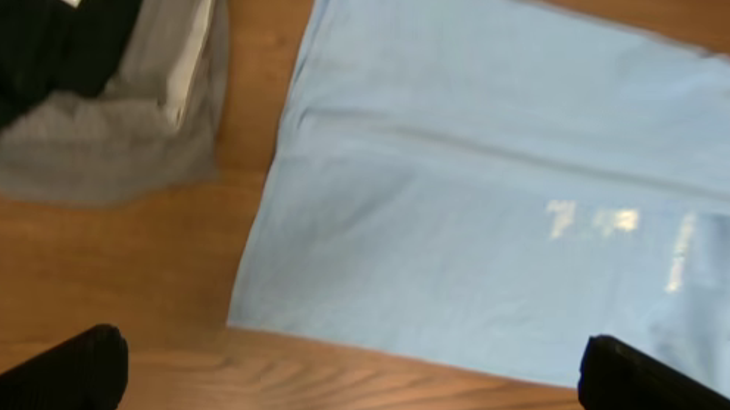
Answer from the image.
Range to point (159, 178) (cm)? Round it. 34 cm from the camera.
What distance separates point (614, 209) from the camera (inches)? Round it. That's 17 in.
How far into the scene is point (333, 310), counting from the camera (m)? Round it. 0.42 m or so.
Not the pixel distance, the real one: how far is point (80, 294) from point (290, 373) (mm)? Looks like 193 mm.
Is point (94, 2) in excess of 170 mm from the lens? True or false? True
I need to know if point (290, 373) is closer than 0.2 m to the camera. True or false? False
